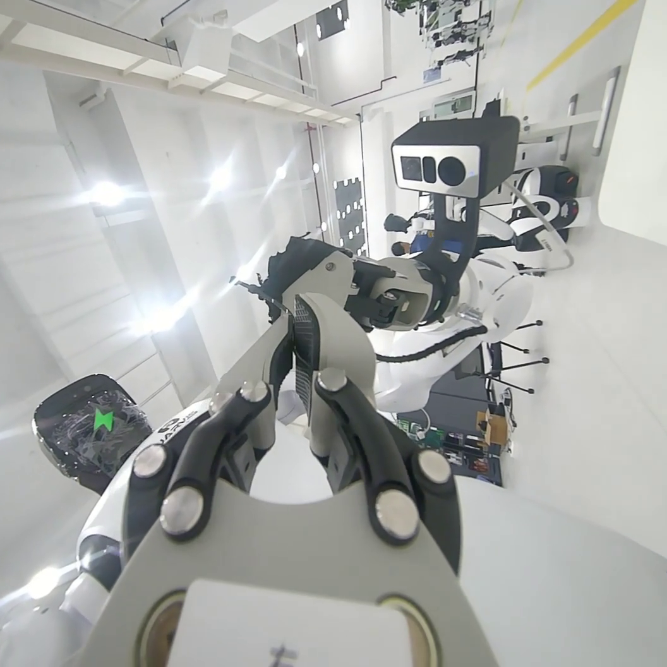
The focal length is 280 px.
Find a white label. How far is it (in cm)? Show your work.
Location: (230, 624)
Edges: (179, 623), (406, 623)
Apparent size = 406 - 179 = 227 px
Physical size ≈ 3.9 cm
Distance from the camera = focal length * physical size / apparent size = 280 * 3.9 / 227 = 4.8 cm
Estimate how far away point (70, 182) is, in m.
2.70
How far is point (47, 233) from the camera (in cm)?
256.1
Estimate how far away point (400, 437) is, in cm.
8.3
